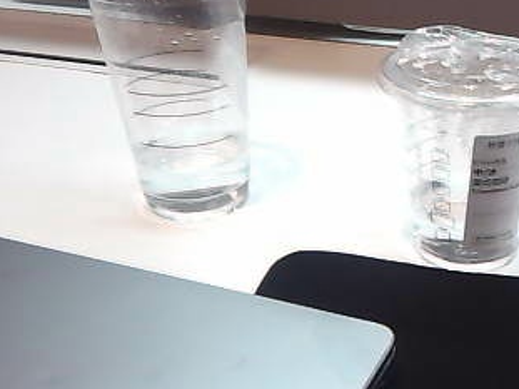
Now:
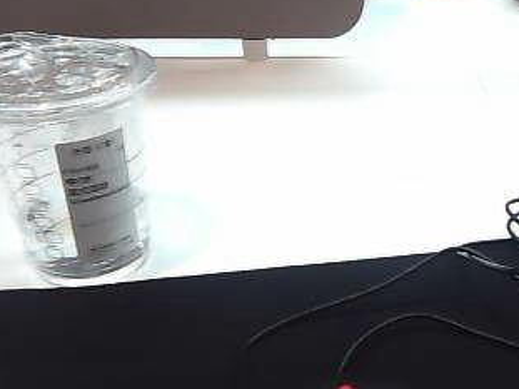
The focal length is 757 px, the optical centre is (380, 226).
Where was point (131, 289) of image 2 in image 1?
[513, 284]
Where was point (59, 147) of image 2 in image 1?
[478, 139]
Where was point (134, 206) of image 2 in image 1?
out of view
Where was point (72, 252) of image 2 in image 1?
[459, 236]
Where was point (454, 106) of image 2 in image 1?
out of view
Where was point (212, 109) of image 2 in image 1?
out of view
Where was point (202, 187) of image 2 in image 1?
out of view
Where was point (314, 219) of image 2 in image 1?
out of view
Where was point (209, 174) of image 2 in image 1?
out of view
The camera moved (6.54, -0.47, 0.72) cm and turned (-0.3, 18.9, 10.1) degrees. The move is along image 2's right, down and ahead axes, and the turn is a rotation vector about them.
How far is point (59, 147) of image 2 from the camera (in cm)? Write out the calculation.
In image 1: (478, 139)
Lens distortion: small
Without the rotation = (478, 139) rotated by (0.3, -18.9, -10.1) degrees = (209, 140)
Parallax in x = 209 - 59 = 150 px
Pixels from centre = 209 - 380 = -171 px
Depth = (focal length * move right - pixels from centre * move ahead) / parallax = (757 * 6.54 - (-171) * 0.72) / 150 = (4950.78 - (-123.12)) / 150 = 5073.9 / 150 = 33.8 cm
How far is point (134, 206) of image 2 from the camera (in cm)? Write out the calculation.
In image 1: out of view, so can't triangulate
Depth: about 38.9 cm
